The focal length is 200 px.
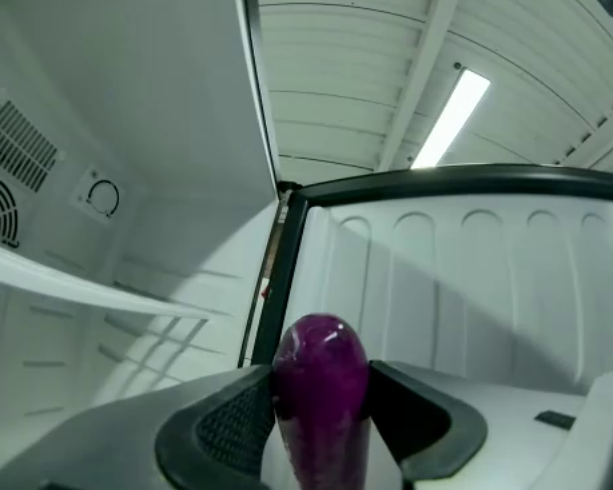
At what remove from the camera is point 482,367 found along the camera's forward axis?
0.314ft

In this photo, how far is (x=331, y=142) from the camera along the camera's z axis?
2.00 m

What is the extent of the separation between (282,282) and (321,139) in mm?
2128

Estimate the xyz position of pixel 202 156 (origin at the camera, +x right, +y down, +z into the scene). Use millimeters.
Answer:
(-103, -89, 186)

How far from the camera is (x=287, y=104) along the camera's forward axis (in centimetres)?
169.9

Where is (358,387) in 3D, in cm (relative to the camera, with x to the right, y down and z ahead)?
(2.1, 5.8, 6.9)

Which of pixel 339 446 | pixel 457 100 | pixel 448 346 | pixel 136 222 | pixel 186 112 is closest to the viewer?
pixel 339 446

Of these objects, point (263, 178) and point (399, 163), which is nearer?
point (263, 178)

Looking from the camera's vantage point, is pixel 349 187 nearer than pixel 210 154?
No

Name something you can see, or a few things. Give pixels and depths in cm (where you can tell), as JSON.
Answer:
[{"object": "purple eggplant", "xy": [322, 425], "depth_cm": 6.3}, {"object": "shelf", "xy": [51, 282]}]

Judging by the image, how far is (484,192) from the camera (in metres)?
0.15

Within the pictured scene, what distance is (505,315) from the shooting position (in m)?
0.10

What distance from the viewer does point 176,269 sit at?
21.3cm

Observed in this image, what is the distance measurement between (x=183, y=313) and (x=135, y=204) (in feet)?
0.59

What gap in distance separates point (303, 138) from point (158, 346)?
7.293ft

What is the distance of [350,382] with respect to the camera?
0.223 ft

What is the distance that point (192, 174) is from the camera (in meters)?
0.21

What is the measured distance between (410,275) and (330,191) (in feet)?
0.42
